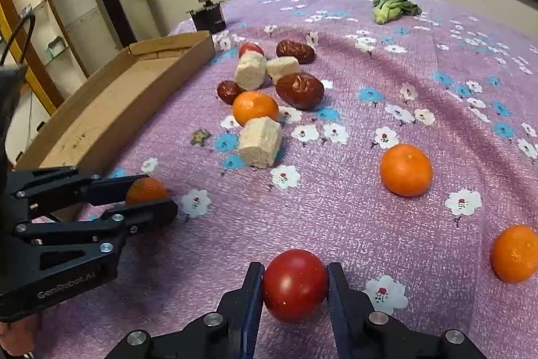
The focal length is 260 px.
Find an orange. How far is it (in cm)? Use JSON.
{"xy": [404, 164], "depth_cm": 14.2}
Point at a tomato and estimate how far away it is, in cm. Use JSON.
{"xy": [294, 281], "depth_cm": 10.3}
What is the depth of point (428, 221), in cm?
14.4
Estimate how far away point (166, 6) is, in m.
1.399
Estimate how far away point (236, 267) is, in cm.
14.4
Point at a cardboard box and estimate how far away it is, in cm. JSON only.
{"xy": [100, 118], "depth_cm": 27.0}
